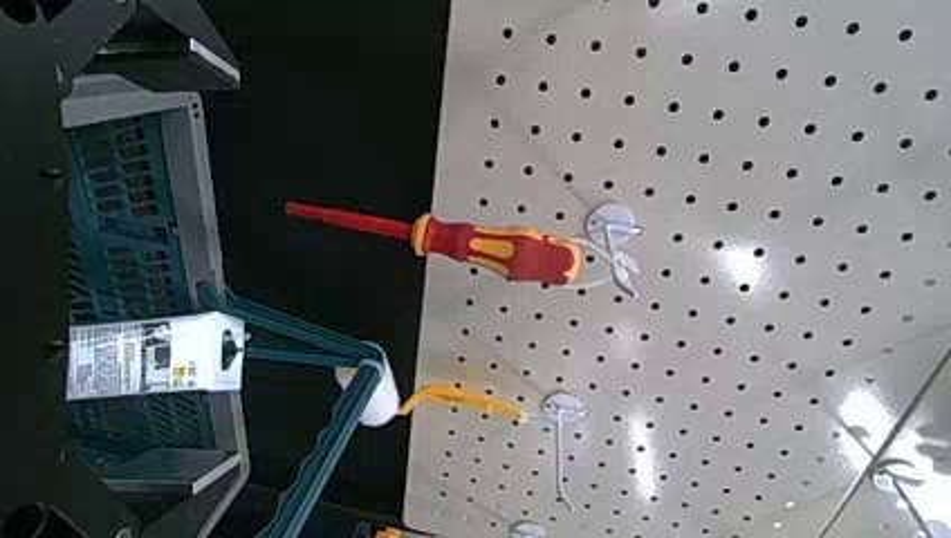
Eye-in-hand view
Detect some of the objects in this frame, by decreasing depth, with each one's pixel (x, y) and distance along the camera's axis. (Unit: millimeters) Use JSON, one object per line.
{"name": "white metal hook", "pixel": [564, 409], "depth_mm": 429}
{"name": "white metal hook", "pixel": [891, 476], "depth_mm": 405}
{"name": "white metal hook", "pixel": [611, 225], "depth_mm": 355}
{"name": "white pegboard", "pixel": [783, 167], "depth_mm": 322}
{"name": "teal plastic basket", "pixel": [126, 249], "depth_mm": 305}
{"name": "white cardboard box", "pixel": [205, 350], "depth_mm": 303}
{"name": "red yellow screwdriver", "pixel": [508, 252], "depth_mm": 290}

